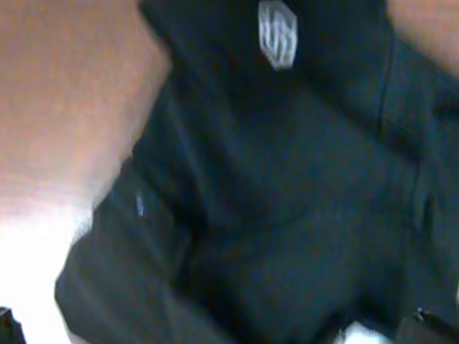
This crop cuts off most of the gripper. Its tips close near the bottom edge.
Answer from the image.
To point straight at the small white logo, the robot's hand shifts in its camera picture up.
As far as I can tell, the small white logo is 8.0in from the camera.
In the gripper's forward direction, the gap from the tips to the garment located at <289, 215> measures 4.1in.
With respect to the fingers, the small white logo is located on the right.
The left/right gap between the gripper fingers and the garment located at <289, 215> measures 1.5in to the right.
